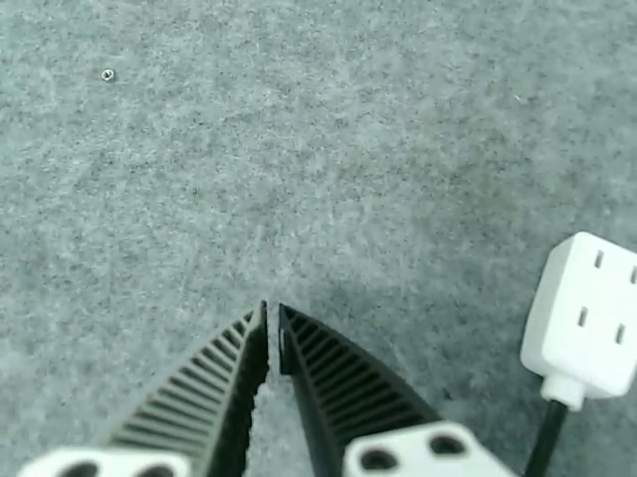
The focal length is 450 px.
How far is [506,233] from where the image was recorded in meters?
0.173

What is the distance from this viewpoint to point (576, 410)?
15.4cm

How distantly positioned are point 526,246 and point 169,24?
0.179 m

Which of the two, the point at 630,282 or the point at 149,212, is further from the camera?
the point at 149,212

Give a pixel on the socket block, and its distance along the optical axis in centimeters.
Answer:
[586,319], 14.2 centimeters

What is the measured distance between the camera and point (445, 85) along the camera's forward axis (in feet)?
0.633

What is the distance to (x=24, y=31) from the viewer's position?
20.1 centimetres

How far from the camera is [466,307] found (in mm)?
164

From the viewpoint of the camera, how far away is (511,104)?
0.624 ft

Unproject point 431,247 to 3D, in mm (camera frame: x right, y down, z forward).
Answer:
(44, 3, 171)

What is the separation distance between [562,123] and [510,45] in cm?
4.3

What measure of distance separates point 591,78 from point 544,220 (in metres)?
0.072

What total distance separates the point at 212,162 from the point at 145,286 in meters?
0.055

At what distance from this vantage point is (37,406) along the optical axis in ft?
0.502

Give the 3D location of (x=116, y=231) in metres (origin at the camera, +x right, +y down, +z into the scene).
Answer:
(-0.076, -0.003, 0.172)

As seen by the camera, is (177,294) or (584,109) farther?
(584,109)

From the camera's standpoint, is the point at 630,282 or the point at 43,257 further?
the point at 43,257

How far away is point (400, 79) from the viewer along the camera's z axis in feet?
0.636
